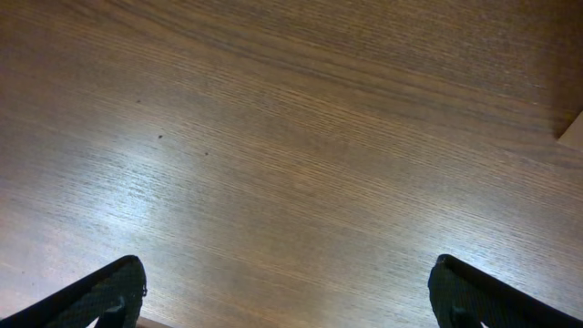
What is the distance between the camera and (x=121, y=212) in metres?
0.282

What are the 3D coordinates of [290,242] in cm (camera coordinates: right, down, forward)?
(-0.2, 7.0, 26.6)

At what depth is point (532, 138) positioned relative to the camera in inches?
8.12

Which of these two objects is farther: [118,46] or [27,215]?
[27,215]

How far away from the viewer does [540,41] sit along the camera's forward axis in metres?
0.186

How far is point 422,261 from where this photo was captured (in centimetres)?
25.3

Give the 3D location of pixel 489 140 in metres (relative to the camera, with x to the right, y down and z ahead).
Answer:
(0.142, -0.017, 0.211)

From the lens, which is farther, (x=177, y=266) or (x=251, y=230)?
(x=177, y=266)

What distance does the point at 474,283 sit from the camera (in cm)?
7.4

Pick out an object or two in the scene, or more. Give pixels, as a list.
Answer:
- box (575,128)

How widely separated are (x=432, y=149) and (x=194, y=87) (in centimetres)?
18.7

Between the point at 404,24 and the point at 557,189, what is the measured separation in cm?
16.6

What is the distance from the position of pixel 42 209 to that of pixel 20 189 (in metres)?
0.027

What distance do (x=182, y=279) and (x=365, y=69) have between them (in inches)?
10.35

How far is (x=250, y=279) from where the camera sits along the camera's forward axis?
0.944 feet

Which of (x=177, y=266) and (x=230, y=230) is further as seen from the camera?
(x=177, y=266)

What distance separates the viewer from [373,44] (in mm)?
201

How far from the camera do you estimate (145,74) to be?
0.231 metres
